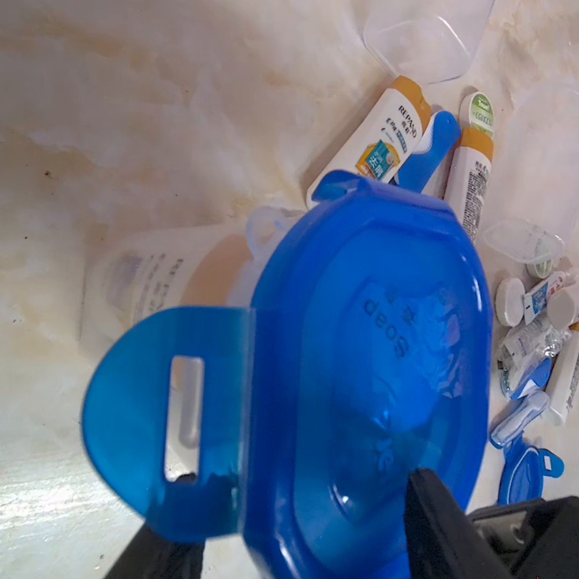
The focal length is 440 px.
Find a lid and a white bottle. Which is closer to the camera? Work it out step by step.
Lid: at (358, 272), depth ≈ 9.4 cm
White bottle: at (388, 133), depth ≈ 28.3 cm
Depths: 9.4 < 28.3
Closer to the camera: lid
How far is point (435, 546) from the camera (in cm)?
7.6
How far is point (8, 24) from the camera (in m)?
0.170
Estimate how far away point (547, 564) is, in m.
0.131
